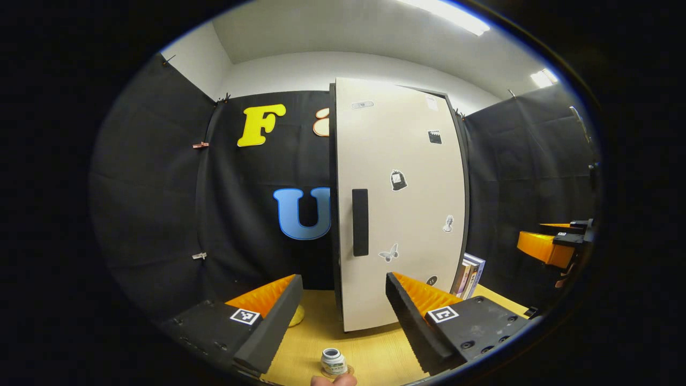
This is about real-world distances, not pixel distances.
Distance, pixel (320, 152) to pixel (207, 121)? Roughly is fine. About 0.79 m.
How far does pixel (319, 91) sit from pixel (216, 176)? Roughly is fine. About 0.87 m.
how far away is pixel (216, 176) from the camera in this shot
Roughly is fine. About 0.75 m.
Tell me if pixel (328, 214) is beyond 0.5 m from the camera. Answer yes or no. Yes.
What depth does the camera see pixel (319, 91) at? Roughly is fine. About 0.93 m.
